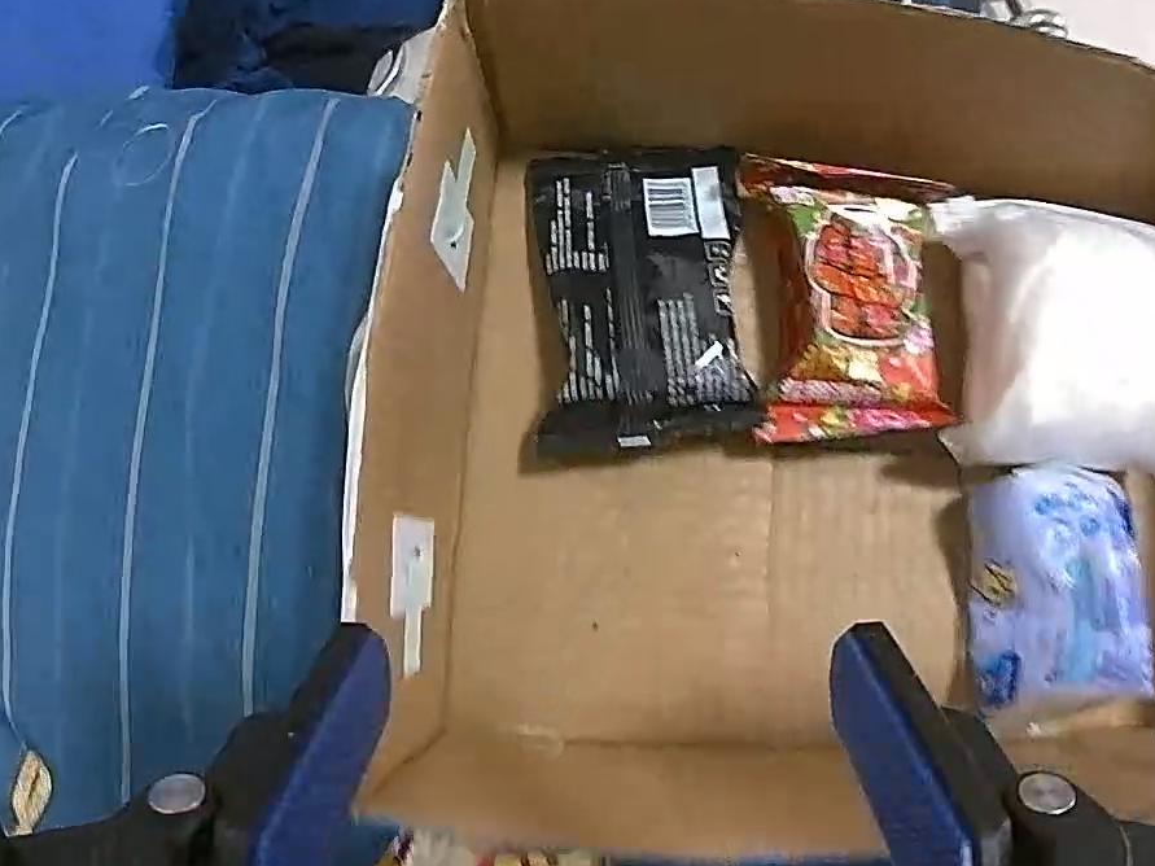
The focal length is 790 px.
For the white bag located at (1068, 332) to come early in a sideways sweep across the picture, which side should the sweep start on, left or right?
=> right
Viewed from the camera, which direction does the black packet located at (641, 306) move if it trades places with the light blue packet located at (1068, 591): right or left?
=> right
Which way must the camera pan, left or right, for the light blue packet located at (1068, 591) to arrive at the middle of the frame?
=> right
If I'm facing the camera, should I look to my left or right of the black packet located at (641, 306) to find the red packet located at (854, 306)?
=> left
